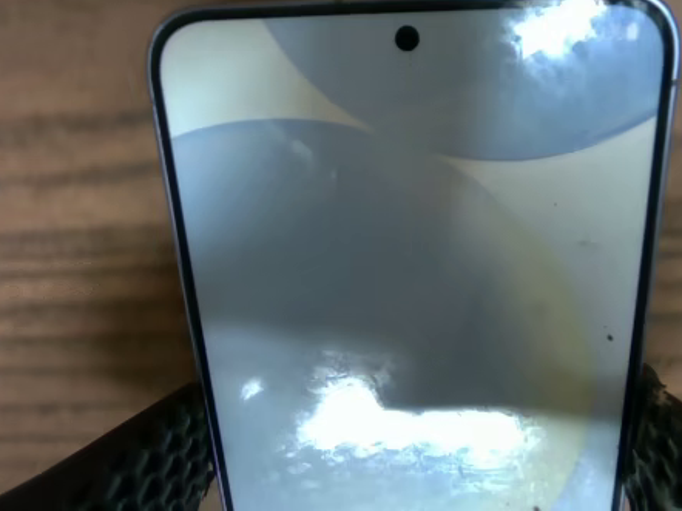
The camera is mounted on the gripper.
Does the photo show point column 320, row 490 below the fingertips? Yes
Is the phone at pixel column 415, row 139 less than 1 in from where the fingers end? No
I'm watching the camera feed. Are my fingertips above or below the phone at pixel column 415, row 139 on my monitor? Below
